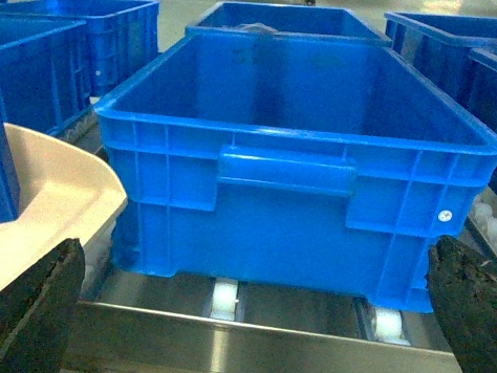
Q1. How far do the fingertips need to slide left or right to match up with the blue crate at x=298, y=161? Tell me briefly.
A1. 5.1 centimetres right, more or less.

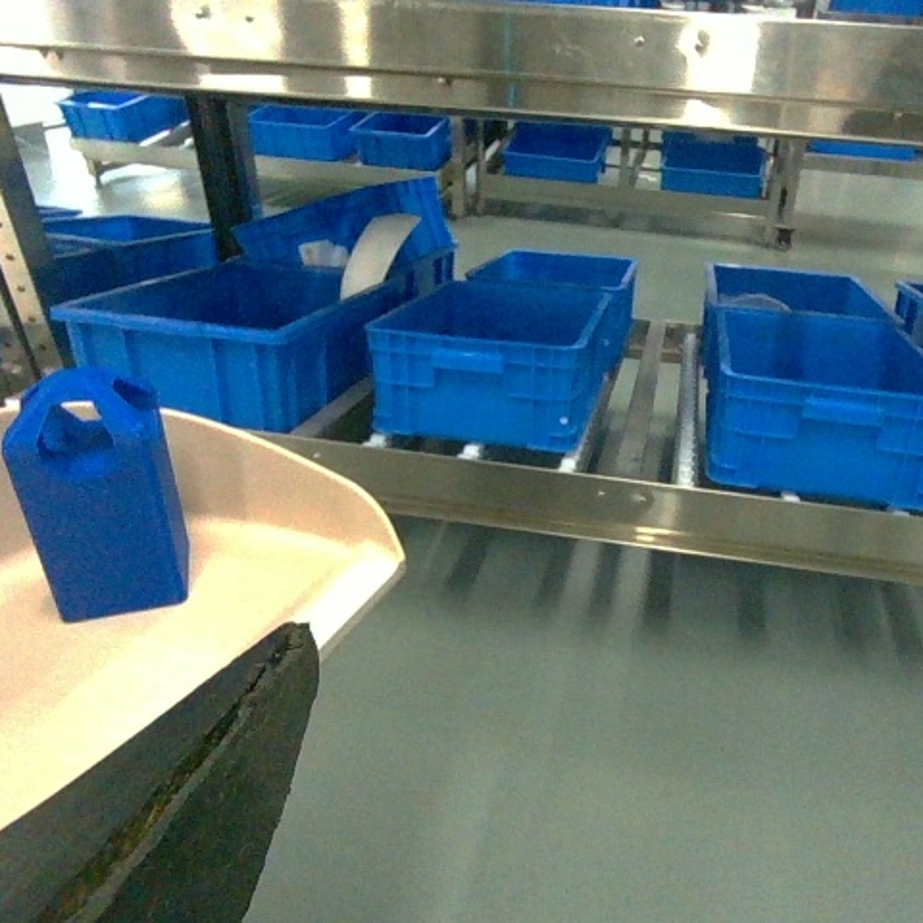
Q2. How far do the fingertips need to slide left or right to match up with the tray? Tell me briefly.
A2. 19.2 centimetres left, more or less.

